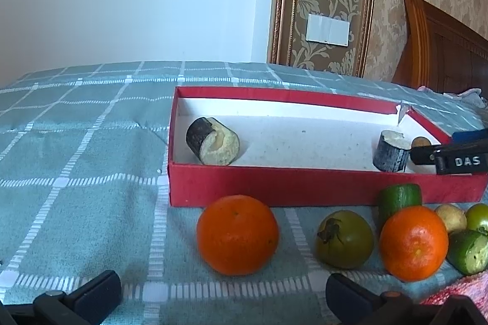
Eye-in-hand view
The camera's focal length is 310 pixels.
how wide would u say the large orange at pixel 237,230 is 1.6 in wide.
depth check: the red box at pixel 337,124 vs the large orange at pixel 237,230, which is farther Looks like the red box.
